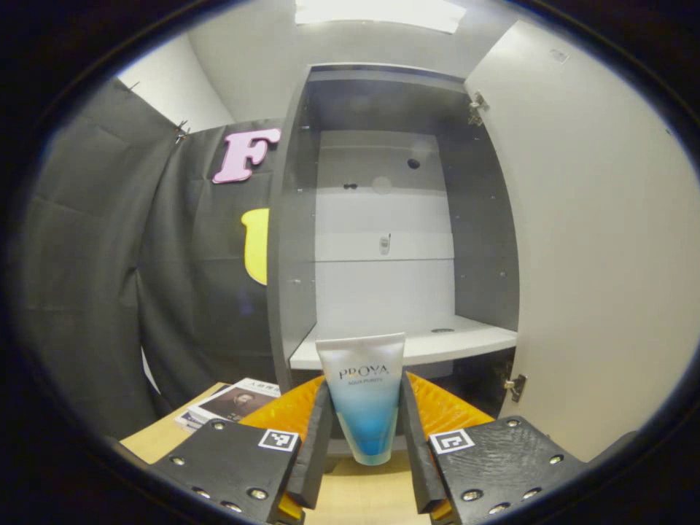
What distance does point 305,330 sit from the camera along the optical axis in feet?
1.373

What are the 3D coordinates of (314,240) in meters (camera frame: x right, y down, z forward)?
(-0.088, -0.060, 0.571)

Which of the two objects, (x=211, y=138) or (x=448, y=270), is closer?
(x=448, y=270)

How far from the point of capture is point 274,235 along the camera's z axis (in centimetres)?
29.5

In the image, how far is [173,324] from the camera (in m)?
0.755

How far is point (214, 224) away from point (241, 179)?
0.865ft

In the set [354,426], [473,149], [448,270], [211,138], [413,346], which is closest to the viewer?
[354,426]

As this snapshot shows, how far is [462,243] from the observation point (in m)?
0.525

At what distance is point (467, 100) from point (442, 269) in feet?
1.703

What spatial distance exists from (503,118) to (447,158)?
30.3 cm

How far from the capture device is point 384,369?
122mm

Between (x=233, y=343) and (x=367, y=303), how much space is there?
1.980ft

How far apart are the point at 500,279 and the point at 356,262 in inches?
13.54

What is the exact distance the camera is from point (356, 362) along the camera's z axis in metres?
0.124

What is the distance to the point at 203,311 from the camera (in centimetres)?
78.9

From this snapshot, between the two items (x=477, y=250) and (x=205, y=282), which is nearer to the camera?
(x=477, y=250)

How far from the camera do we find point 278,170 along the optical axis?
0.991 ft

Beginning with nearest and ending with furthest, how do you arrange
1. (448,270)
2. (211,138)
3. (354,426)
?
(354,426)
(448,270)
(211,138)

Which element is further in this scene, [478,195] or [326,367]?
[478,195]

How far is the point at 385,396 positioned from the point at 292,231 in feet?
1.001

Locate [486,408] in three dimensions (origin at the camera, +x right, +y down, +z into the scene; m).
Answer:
(0.279, 0.348, 0.330)

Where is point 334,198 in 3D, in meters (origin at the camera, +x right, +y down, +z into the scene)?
(-0.044, -0.194, 0.604)

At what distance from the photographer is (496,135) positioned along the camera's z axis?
1.014 ft
